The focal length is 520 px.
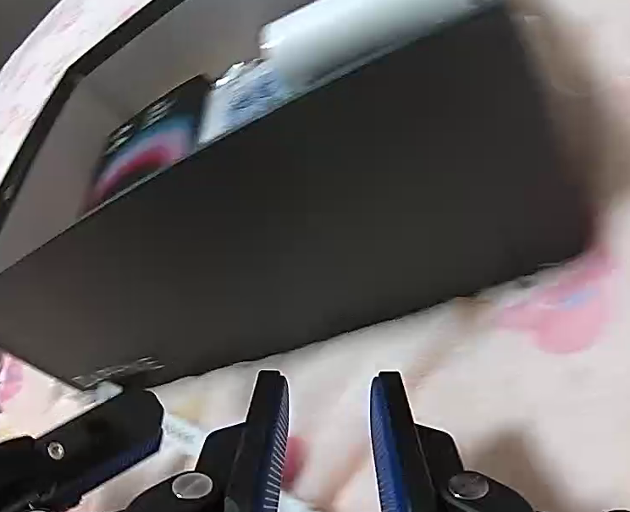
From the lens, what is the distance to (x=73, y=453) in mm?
133

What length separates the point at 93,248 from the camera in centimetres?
17.5

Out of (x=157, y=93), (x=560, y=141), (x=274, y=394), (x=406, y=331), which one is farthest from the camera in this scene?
(x=157, y=93)

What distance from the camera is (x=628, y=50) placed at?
0.177 m

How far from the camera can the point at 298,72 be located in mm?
235

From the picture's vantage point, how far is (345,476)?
6.78 inches

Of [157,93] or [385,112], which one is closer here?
[385,112]

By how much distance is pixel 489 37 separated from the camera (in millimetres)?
112

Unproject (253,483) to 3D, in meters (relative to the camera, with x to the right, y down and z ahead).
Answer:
(-0.011, 0.039, 0.083)

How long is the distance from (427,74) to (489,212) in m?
0.055

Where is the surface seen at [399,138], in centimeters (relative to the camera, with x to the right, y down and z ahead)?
(2.3, -3.2, 13.7)

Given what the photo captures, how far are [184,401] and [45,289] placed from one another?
0.289 ft

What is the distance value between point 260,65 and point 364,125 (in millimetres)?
207

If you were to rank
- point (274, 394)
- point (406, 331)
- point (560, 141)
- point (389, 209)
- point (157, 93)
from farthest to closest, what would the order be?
point (157, 93) → point (406, 331) → point (389, 209) → point (560, 141) → point (274, 394)

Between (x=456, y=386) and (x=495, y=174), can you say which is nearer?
(x=495, y=174)

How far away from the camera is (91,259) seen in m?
0.181

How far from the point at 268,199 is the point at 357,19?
0.363ft

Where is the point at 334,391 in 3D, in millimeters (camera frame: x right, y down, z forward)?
(8, 53, 199)

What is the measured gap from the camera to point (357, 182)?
15.0 cm

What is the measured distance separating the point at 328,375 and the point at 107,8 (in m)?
0.908

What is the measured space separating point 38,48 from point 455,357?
1.209 m

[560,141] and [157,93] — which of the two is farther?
[157,93]

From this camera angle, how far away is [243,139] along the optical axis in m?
0.138
